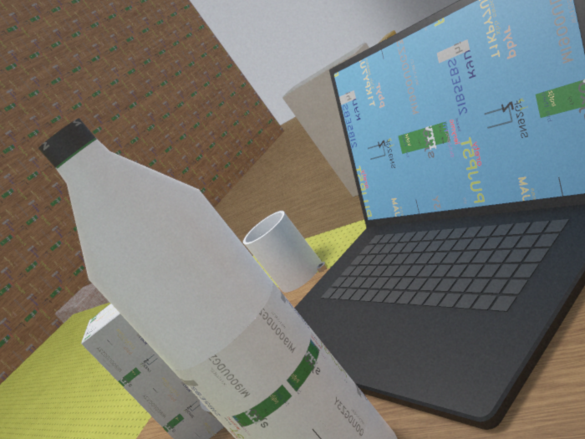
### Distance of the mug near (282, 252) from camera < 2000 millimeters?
yes

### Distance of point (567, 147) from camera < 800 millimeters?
yes

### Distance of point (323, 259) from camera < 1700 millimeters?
yes

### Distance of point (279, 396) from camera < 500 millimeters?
yes

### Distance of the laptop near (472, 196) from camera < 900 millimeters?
yes

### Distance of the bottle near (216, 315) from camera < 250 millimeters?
no

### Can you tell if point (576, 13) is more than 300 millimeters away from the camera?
yes

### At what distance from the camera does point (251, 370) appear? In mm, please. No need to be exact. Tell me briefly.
Maybe 355 millimeters.

